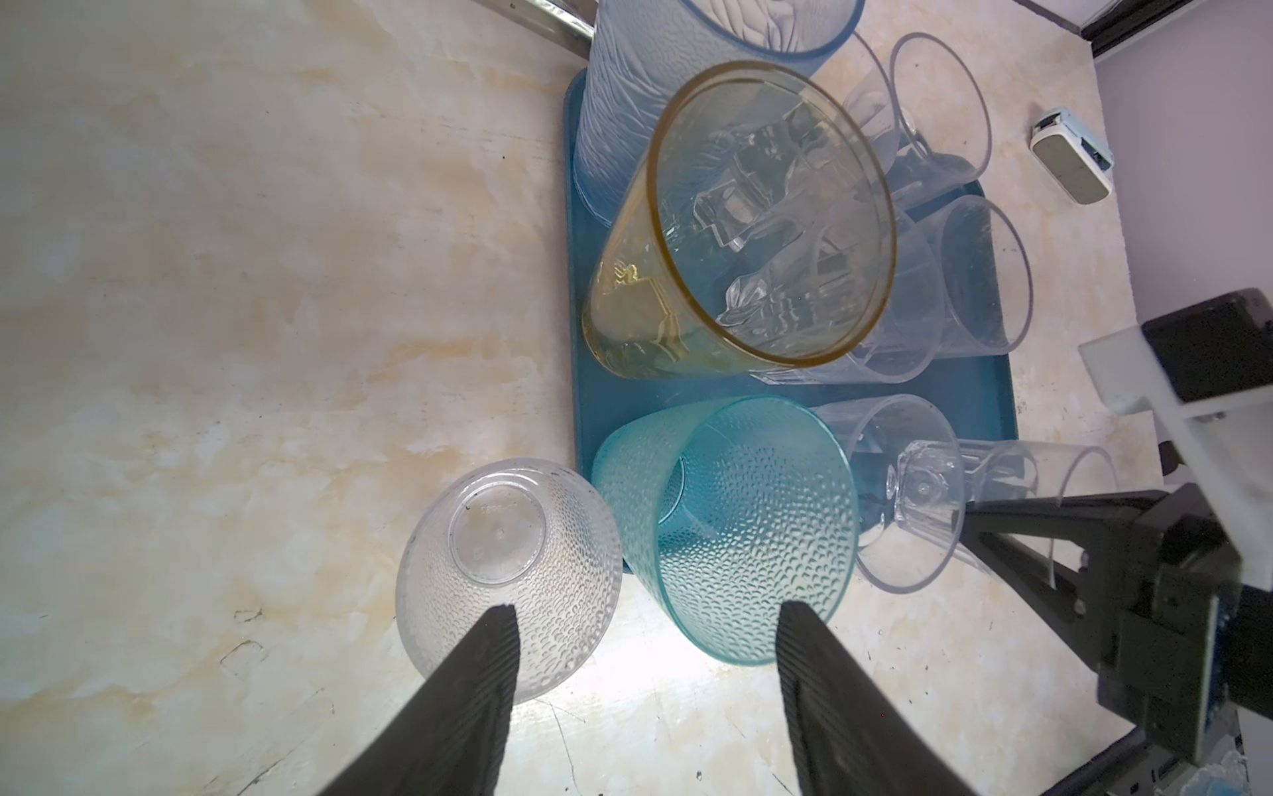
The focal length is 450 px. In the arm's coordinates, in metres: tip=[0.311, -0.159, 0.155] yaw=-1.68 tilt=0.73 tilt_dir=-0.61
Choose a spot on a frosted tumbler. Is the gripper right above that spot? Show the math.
Frosted tumbler: at (723, 479)
Spot straight below the gripper: (532, 534)
Gap right in the image ≈ 0.085 m
Gap up in the image ≈ 0.025 m
Image right, in the arm's axes = (cos(yaw), sin(yaw)) = (cos(-1.68), sin(-1.68)) = (-0.109, -0.994)
Image up, in the arm's axes = (-sin(yaw), cos(yaw)) = (0.994, -0.109)
Move = gap right * image right + gap up * image up = 0.085 * (-0.109, -0.994) + 0.025 * (0.994, -0.109) = (0.016, -0.087) m
Goal = tip + move = (0.311, -0.159) + (0.016, -0.087) = (0.327, -0.246) m
Length of the move = sqrt(0.016^2 + (-0.087)^2) = 0.088 m
Lined up (within 0.02 m)? 0.088 >= 0.02, so no
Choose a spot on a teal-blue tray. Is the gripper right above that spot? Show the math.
Teal-blue tray: at (965, 385)
Spot straight below the gripper: (532, 534)
Gap right in the image ≈ 0.353 m
Gap up in the image ≈ 0.089 m
Image right, in the arm's axes = (cos(yaw), sin(yaw)) = (cos(-1.68), sin(-1.68)) = (-0.109, -0.994)
Image up, in the arm's axes = (-sin(yaw), cos(yaw)) = (0.994, -0.109)
Move = gap right * image right + gap up * image up = 0.353 * (-0.109, -0.994) + 0.089 * (0.994, -0.109) = (0.050, -0.361) m
Goal = tip + move = (0.311, -0.159) + (0.050, -0.361) = (0.361, -0.520) m
Length of the move = sqrt(0.050^2 + (-0.361)^2) = 0.364 m
Lined up (within 0.02 m)? 0.364 >= 0.02, so no
